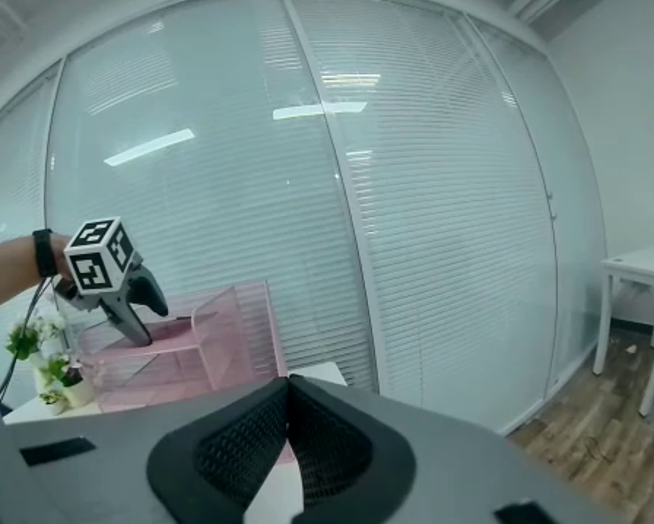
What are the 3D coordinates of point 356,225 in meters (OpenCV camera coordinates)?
(0.089, -0.107, 0.646)

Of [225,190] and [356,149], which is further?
[356,149]

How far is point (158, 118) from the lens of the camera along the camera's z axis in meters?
0.516

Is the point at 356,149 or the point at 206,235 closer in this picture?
the point at 206,235

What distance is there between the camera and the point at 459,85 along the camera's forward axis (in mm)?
768

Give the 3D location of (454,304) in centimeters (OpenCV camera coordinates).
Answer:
(44.9, 14.6, 73.2)

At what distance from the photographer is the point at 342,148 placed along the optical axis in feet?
2.101

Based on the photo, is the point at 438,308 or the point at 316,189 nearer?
the point at 316,189

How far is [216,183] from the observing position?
1.857 ft

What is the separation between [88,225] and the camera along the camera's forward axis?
18.8 cm

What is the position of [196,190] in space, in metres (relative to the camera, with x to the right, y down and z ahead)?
(-0.375, -0.212, 0.553)

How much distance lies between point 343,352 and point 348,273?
24.2cm

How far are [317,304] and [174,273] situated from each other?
0.430 meters

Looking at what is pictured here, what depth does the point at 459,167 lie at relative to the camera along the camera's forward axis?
0.742m

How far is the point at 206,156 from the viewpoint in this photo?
557 mm

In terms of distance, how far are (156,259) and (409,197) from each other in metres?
0.804

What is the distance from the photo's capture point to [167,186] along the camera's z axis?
0.532m

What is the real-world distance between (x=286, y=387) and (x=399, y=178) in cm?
71.7

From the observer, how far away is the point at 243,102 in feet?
1.896

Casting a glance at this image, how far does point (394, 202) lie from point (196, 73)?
32.03 inches

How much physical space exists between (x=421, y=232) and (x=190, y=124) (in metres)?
0.815
